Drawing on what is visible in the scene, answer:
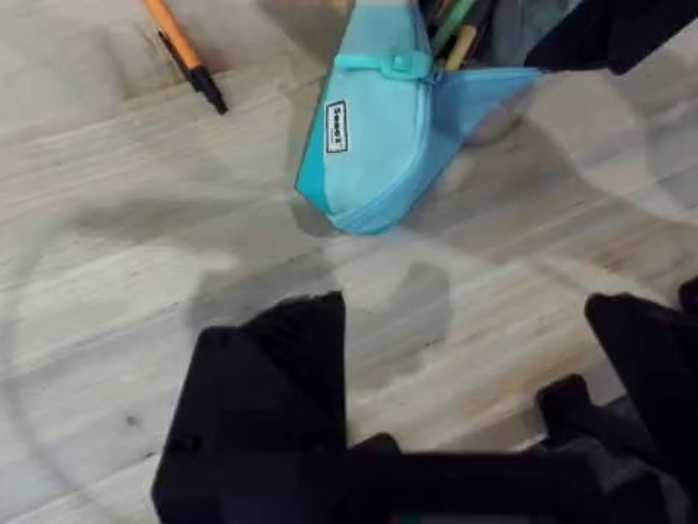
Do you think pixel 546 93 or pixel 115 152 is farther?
pixel 546 93

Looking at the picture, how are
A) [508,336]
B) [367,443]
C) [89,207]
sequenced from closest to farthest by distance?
[89,207] < [367,443] < [508,336]

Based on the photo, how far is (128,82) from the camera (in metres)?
0.349

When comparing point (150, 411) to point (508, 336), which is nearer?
point (150, 411)

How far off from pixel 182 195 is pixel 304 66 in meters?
0.127

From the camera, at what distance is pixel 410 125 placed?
0.315 m

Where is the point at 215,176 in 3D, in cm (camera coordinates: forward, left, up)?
(36.6, 9.2, 5.9)

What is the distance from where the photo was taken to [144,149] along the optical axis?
353 mm

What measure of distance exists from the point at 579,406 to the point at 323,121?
314 mm

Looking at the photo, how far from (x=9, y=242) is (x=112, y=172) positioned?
0.076 meters

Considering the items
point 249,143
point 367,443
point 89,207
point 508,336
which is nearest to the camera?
point 89,207

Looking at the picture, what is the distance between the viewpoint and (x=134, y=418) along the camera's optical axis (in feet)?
1.171

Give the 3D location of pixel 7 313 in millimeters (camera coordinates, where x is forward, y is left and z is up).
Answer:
(334, 215, -33)

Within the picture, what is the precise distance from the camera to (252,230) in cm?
37.5

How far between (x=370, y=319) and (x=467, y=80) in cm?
18.1

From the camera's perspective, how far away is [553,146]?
1.447ft

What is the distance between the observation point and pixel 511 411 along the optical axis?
44.0 centimetres

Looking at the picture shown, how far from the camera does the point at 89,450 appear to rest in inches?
13.77

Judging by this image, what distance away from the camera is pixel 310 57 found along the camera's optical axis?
381 mm

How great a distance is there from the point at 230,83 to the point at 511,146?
224 mm

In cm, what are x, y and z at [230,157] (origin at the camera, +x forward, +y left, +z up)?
(36.9, 8.2, 7.2)

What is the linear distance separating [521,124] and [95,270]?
0.339 metres
